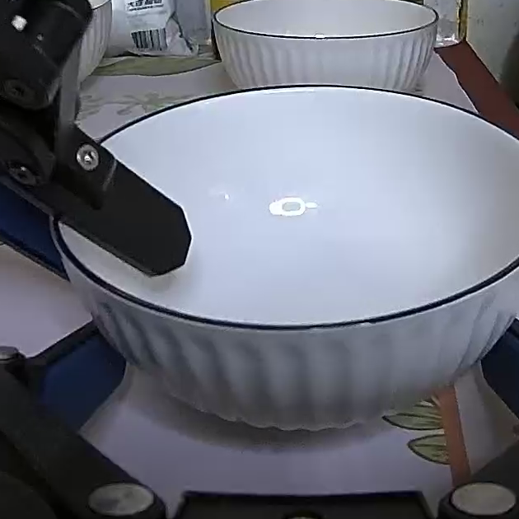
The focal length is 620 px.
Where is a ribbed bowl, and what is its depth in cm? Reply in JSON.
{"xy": [394, 39], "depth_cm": 27.2}
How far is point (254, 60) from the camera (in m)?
0.288
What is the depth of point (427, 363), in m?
0.099
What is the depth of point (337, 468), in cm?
13.2
